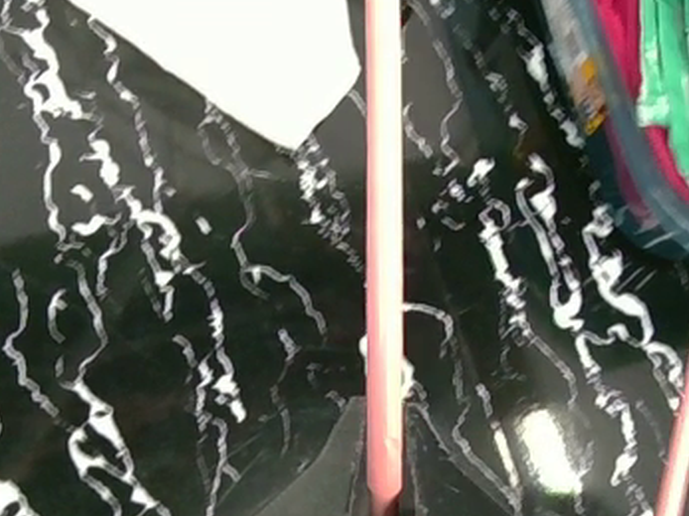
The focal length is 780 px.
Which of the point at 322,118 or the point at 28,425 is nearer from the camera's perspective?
the point at 28,425

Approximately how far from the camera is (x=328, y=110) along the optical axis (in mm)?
504

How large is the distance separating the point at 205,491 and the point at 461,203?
0.780 ft

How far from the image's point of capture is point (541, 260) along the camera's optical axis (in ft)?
1.640

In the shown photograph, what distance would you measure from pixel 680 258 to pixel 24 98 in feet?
1.389

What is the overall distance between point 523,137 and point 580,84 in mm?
52

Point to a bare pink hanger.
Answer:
[384, 233]

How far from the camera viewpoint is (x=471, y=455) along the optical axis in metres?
0.106

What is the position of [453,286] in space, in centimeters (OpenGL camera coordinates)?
(6.9, -1.8, -48.1)

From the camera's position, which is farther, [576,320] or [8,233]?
[576,320]

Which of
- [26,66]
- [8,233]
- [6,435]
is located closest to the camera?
[6,435]

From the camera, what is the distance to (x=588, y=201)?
0.524 m

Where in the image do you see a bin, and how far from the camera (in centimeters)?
(588, 74), 48.4 centimeters

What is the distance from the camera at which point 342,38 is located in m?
0.515

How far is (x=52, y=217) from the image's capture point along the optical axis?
1.465 ft

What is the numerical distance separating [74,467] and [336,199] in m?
0.214

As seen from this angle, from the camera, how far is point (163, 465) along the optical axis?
1.345 ft

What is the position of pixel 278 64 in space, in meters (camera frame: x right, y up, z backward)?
(-0.040, 0.121, -0.501)

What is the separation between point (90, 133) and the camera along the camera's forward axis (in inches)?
18.46
